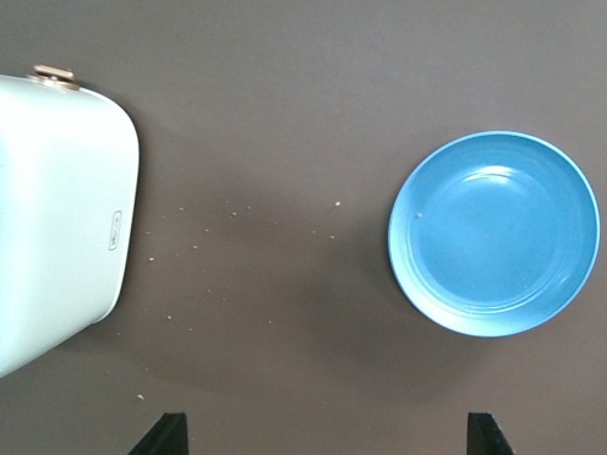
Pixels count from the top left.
camera range to the white toaster ... 32.6 cm
camera range to the blue plate ... 46.2 cm
breadth of the blue plate ... 19.6 cm
the white toaster near [49, 146] → the blue plate near [495, 231] length ... 37.7 cm
